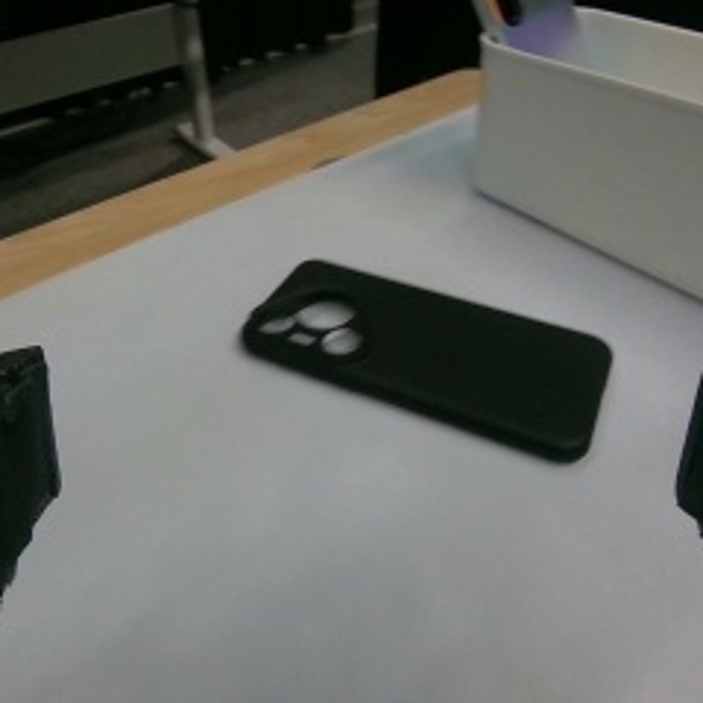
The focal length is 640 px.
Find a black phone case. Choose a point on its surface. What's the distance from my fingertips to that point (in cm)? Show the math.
Where the fingertips would meet: pixel (361, 394), depth ~ 11.4 cm
Black phone case: pixel (502, 373), depth ~ 28.1 cm
Ahead = object depth - fingertip depth = 28.1 - 11.4 = 16.7 cm
Right of the fingertips ~ 7.7 cm
Down from the fingertips ~ 0.2 cm
Distance = sqrt(ahead**2 + right**2 + down**2) = sqrt(16.7**2 + 7.7**2 + 0.2**2) = 18.4 cm
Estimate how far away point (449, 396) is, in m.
0.27
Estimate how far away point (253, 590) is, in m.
0.22
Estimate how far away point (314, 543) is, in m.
0.23
